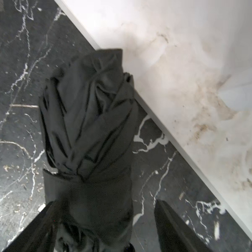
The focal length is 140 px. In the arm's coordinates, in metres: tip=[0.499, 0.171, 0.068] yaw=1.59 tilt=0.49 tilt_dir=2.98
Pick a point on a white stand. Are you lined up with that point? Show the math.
White stand: at (195, 87)
Going straight down, the gripper lands at: (108, 207)
Gap right in the image ≈ 0.089 m
Gap up in the image ≈ 0.089 m
Image right, in the arm's axes = (cos(yaw), sin(yaw)) = (cos(1.59), sin(1.59)) = (-0.019, 1.000)
Image up, in the arm's axes = (-sin(yaw), cos(yaw)) = (-1.000, -0.019)
Move = gap right × image right + gap up × image up = 0.089 × (-0.019, 1.000) + 0.089 × (-1.000, -0.019) = (-0.091, 0.087) m
Goal = tip + move = (0.499, 0.171) + (-0.091, 0.087) = (0.408, 0.258) m
Length of the move = √((-0.091)² + 0.087²) = 0.126 m
Lined up (within 0.02 m)? 0.126 ≥ 0.02, so no
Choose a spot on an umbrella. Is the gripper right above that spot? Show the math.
Umbrella: at (87, 122)
Going straight down, the gripper lands at: (108, 207)
Gap right in the image ≈ -0.014 m
Gap up in the image ≈ 0.053 m
Image right, in the arm's axes = (cos(yaw), sin(yaw)) = (cos(1.59), sin(1.59)) = (-0.019, 1.000)
Image up, in the arm's axes = (-sin(yaw), cos(yaw)) = (-1.000, -0.019)
Move = gap right × image right + gap up × image up = -0.014 × (-0.019, 1.000) + 0.053 × (-1.000, -0.019) = (-0.053, -0.015) m
Goal = tip + move = (0.499, 0.171) + (-0.053, -0.015) = (0.446, 0.156) m
Length of the move = √((-0.053)² + (-0.015)²) = 0.055 m
Lined up (within 0.02 m)? 0.055 ≥ 0.02, so no
